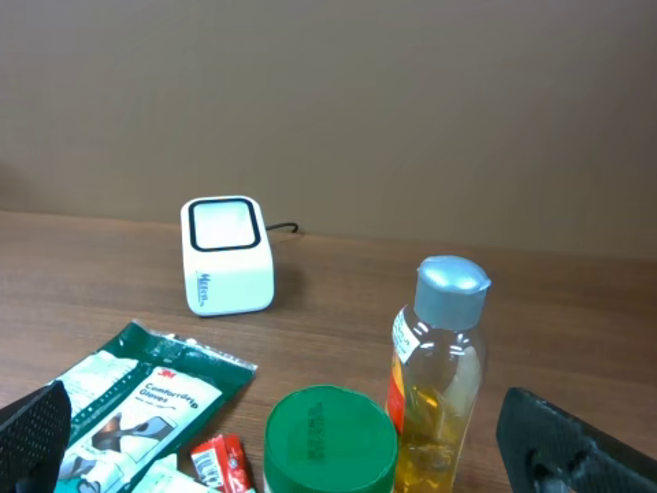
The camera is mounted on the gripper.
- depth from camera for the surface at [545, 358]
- 418 millimetres
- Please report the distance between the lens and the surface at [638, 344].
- 447 millimetres
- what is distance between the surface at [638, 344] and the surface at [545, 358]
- 102 millimetres
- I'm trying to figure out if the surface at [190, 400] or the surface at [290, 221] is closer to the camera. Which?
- the surface at [190, 400]
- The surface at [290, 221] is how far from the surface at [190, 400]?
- 359 millimetres
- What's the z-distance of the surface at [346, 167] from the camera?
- 600 millimetres
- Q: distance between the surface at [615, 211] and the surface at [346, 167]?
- 341 millimetres
